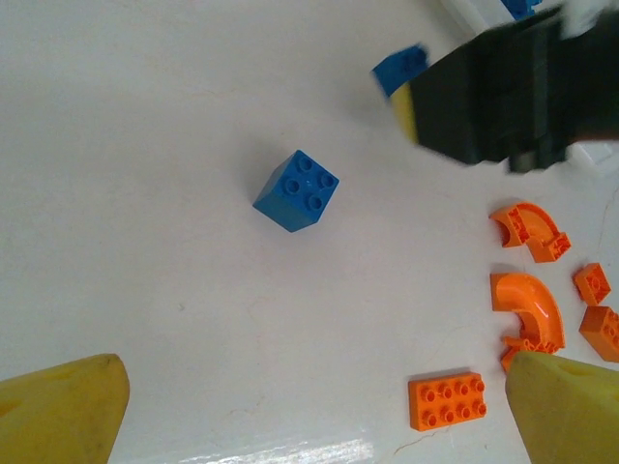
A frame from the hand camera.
> is the orange plate at pixel 446,400 too wide for a gripper opening of 2 centimetres? True or false?
true
> Which way, left or right, should the blue cube at pixel 297,189 be dragged across the image to reach the orange plate at pixel 446,400?
right
> In the image, should the blue cube at pixel 297,189 move up or down to reach the orange plate at pixel 446,400?
down
